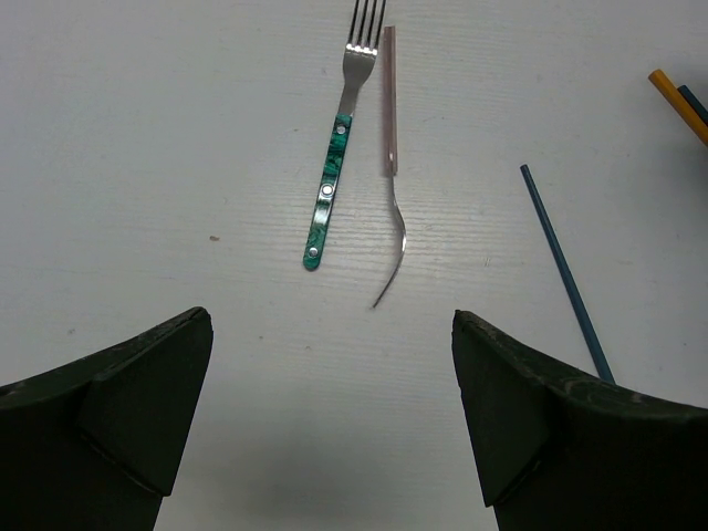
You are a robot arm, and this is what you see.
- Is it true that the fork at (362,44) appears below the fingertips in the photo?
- No.
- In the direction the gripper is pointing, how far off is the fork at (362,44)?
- I'd say 262 mm.
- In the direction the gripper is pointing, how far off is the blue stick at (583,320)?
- I'd say 87 mm.
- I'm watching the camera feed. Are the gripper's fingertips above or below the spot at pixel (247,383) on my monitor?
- The gripper's fingertips appear above the spot at pixel (247,383) in the frame.
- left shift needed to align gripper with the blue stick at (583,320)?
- no
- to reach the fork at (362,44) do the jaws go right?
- yes
